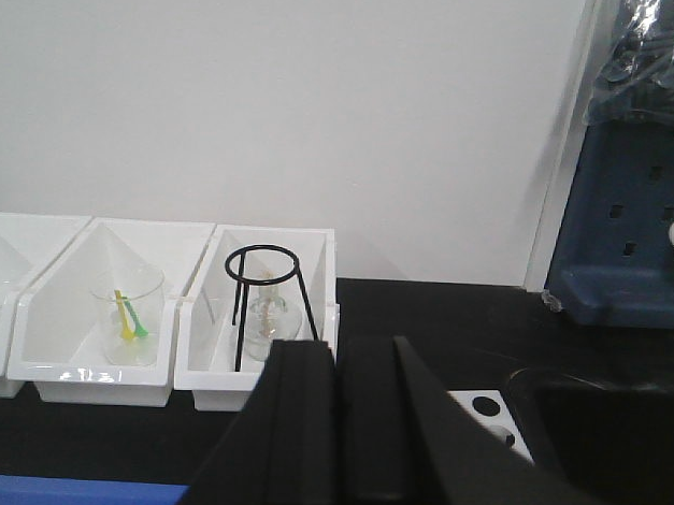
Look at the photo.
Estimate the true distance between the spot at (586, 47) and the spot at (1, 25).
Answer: approx. 0.707 m
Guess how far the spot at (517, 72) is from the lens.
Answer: approx. 0.658 m
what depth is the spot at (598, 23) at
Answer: approx. 0.616 m
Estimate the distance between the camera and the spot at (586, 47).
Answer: approx. 0.634 m
